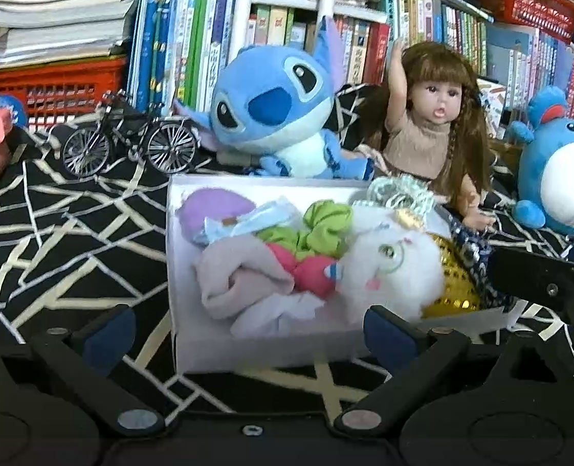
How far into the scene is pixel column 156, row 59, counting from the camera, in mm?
roughly 447mm
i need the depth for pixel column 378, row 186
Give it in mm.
roughly 398mm
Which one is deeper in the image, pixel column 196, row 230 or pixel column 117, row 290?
pixel column 196, row 230
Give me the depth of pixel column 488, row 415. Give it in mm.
roughly 56mm
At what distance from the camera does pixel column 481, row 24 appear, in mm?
roughly 553mm
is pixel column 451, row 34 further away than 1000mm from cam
nope
